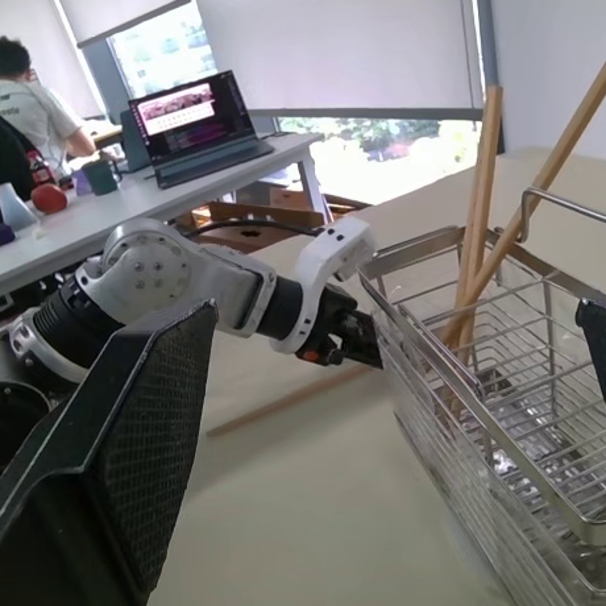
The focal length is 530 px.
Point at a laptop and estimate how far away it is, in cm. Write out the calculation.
Location: (196, 128)
Opposite edges: (145, 145), (247, 111)
Size in the image = sqrt((247 - 145)^2 + (145 - 111)^2) = 108 px
True size ≈ 30.0 cm
Distance = focal length * true size / size in the image = 530 * 30.0 / 108 = 147.2 cm
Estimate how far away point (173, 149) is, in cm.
147.0
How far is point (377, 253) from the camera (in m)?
0.316
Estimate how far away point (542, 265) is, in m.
0.278
